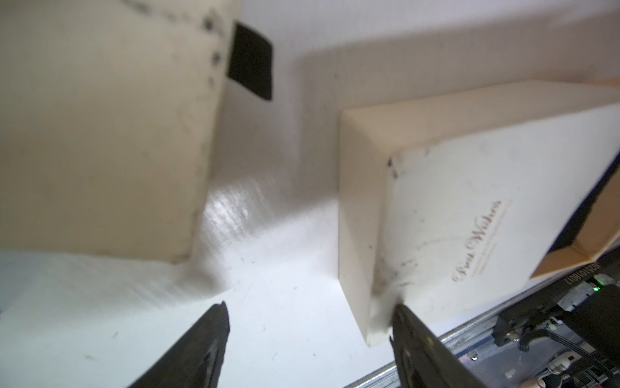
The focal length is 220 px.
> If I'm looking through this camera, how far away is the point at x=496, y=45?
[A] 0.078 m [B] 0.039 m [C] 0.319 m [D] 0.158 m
A
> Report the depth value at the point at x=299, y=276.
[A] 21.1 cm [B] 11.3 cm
B
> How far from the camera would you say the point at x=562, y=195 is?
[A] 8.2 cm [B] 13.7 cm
A
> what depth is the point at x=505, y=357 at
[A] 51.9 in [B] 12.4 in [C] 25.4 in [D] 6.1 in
B
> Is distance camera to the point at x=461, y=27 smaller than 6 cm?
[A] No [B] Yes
A
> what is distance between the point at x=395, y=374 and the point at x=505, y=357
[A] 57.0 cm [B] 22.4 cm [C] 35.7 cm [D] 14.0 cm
B
